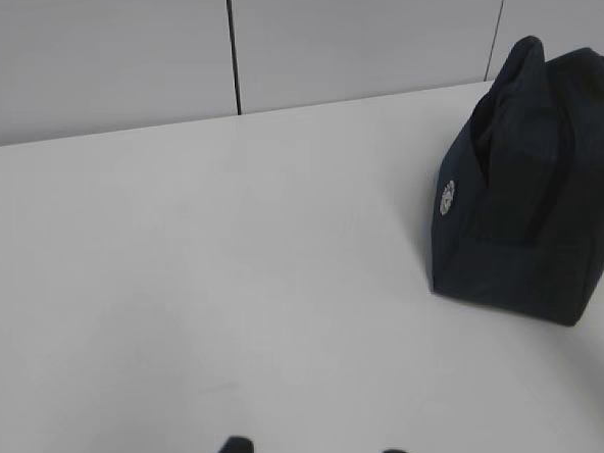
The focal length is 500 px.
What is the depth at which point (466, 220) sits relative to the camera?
40.0 cm

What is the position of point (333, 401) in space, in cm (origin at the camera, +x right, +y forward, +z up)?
(2.3, 38.7, -13.2)

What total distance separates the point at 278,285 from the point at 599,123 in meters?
0.286

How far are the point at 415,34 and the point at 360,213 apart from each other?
298 mm

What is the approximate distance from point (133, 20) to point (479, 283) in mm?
470

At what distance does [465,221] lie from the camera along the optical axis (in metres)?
0.402

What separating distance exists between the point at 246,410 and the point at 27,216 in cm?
32.9

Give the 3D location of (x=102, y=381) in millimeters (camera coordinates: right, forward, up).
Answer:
(-156, 398, -120)

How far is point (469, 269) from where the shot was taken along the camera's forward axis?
42.3 centimetres

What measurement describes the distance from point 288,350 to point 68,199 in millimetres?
310

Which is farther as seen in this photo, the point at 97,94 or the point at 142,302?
the point at 97,94

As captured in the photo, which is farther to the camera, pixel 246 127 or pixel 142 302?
pixel 246 127

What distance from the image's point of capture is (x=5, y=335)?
0.429 metres

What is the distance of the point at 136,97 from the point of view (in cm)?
63.6

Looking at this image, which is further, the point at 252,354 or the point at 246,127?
the point at 246,127

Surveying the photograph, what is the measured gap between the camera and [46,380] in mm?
399

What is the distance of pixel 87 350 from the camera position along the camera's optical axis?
418 millimetres

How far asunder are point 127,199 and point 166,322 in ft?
0.589

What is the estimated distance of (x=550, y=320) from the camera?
435 mm

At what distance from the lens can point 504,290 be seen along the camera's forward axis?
1.399ft

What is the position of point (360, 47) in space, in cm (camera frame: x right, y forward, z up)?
(7.9, 66.6, 24.0)
